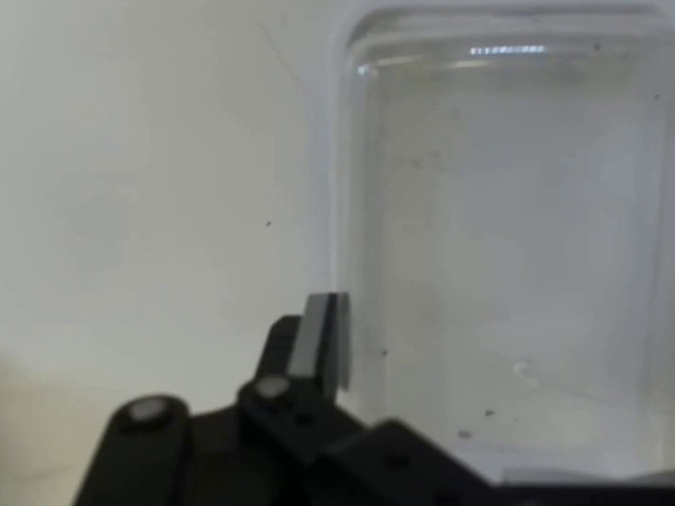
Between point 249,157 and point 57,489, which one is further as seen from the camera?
point 57,489

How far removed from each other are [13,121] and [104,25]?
45 millimetres

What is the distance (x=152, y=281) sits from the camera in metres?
0.241

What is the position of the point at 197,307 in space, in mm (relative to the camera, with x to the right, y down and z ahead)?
(-47, 18, 240)

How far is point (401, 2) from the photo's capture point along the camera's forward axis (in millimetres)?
194

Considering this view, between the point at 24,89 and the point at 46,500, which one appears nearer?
the point at 24,89

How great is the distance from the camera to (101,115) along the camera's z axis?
229 millimetres

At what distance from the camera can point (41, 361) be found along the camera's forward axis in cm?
25.7

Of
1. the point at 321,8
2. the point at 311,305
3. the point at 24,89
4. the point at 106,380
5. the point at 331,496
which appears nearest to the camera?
the point at 331,496

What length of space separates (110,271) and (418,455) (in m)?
0.175

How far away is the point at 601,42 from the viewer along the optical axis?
7.11 inches

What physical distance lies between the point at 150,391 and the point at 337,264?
0.086 metres

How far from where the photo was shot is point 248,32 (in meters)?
0.214

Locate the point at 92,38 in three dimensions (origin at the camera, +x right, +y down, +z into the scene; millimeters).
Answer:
(-76, -67, 223)

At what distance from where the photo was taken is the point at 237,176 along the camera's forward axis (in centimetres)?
22.6

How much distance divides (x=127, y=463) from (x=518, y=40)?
5.74 inches

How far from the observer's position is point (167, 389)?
250 millimetres

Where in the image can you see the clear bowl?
(536, 231)
